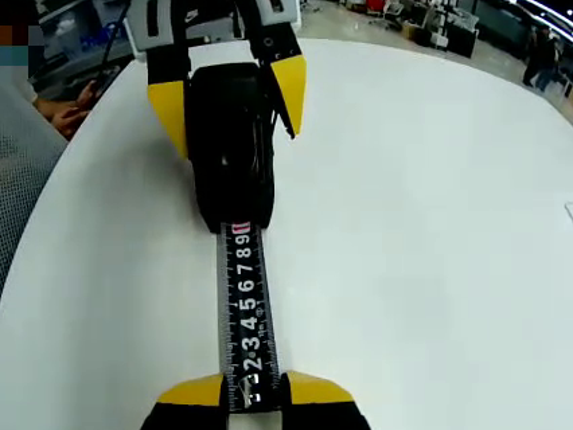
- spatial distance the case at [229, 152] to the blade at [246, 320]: 3.3 inches
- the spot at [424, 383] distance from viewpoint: 4.6 inches
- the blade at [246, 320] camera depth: 5.0 inches
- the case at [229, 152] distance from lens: 5.5 inches
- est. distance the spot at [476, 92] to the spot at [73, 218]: 24.1 inches
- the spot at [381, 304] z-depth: 5.7 inches
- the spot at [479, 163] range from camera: 9.7 inches
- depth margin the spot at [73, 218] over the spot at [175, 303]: 1.4 inches
